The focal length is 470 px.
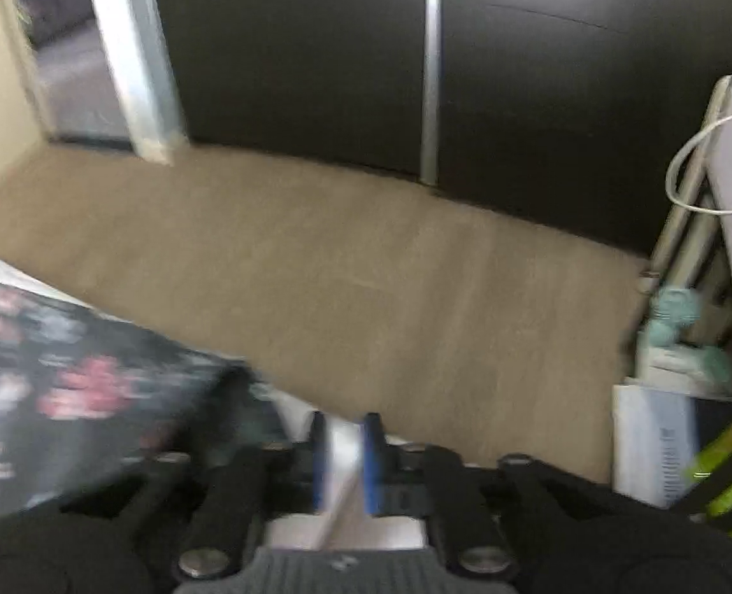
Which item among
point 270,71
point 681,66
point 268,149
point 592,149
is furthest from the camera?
point 268,149

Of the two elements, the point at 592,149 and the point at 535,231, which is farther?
the point at 535,231

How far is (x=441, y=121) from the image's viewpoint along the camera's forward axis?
1.07 m

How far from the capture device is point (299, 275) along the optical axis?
104.3 centimetres

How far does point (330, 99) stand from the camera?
1.13 m

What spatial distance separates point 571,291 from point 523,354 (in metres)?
0.22

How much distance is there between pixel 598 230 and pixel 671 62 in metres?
0.48

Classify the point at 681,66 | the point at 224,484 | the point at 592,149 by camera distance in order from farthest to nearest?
1. the point at 592,149
2. the point at 681,66
3. the point at 224,484

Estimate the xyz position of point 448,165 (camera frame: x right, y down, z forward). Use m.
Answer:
(0.208, -0.328, 1.152)

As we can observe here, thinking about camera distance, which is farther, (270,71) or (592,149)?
(270,71)

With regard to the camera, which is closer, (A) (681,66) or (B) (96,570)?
(B) (96,570)

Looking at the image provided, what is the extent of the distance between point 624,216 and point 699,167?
0.27m

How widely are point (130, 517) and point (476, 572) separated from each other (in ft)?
0.17

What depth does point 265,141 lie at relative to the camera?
1.32m

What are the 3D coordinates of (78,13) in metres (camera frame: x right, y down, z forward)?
(-2.141, -2.169, 2.637)

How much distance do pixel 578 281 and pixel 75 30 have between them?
3720mm

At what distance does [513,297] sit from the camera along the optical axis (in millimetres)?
990

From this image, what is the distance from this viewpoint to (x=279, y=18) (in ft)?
3.28

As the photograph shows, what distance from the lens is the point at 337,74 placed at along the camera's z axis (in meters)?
1.07

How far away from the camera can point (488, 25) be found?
848 millimetres

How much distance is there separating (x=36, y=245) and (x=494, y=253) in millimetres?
1279

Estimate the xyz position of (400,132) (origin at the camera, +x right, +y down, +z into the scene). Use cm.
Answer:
(8.6, -40.8, 113.2)

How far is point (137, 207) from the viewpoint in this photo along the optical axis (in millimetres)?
1256
